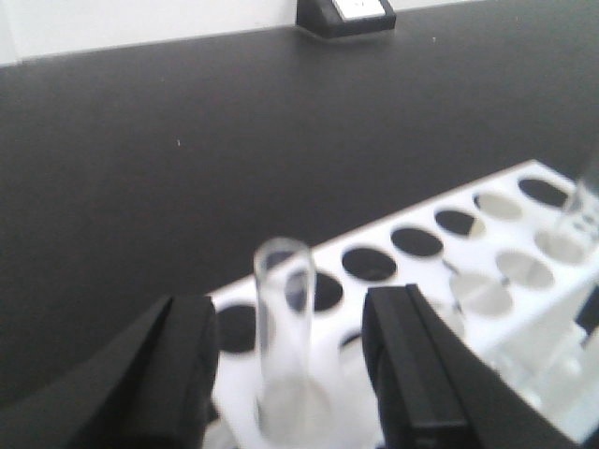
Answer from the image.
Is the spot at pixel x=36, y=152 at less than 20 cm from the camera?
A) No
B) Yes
A)
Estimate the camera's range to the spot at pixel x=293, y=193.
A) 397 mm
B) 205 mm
A)
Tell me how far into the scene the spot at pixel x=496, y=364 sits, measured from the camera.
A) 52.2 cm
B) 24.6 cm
B)
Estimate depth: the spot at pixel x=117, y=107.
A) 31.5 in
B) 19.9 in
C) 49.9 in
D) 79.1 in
B)
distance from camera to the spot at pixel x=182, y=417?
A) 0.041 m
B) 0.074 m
B)
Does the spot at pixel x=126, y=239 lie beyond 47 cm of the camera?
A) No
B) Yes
A)
